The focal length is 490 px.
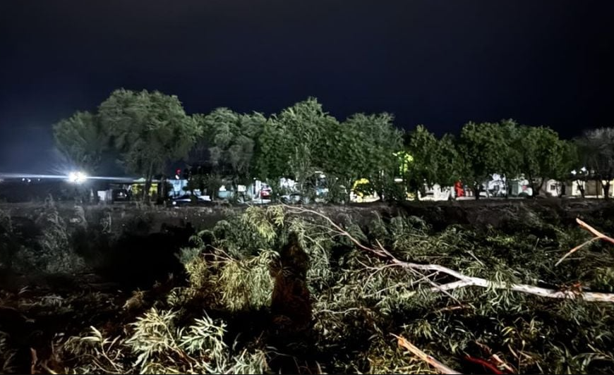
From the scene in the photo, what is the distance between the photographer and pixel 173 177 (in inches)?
1444

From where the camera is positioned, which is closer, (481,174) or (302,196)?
(302,196)

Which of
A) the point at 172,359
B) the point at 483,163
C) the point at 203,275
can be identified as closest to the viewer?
the point at 172,359

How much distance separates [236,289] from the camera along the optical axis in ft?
17.2

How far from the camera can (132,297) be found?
6.07m

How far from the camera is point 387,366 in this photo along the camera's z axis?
3.55m

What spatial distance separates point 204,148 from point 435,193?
1609 centimetres

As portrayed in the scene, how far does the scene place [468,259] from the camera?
568cm

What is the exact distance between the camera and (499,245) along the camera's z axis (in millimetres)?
6961

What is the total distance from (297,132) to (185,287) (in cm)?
1422

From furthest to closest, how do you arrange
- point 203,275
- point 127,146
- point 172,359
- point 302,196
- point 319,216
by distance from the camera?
point 127,146 > point 302,196 > point 319,216 > point 203,275 > point 172,359

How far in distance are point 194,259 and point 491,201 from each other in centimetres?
1380

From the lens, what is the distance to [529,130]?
26562 millimetres

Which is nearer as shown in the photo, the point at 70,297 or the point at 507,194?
the point at 70,297

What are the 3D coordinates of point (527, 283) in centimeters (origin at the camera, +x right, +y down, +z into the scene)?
(236, 102, 524)

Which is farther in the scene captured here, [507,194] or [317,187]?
[507,194]

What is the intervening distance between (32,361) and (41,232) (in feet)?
30.2

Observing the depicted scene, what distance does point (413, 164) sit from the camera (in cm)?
2466

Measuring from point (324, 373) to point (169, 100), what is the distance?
19.2 metres

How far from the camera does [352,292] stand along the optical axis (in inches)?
205

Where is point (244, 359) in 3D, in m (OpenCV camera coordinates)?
(-0.45, 1.22, 3.49)

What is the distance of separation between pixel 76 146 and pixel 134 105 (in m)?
3.93

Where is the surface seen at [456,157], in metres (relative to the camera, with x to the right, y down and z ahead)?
(7.57, -1.51, 24.75)
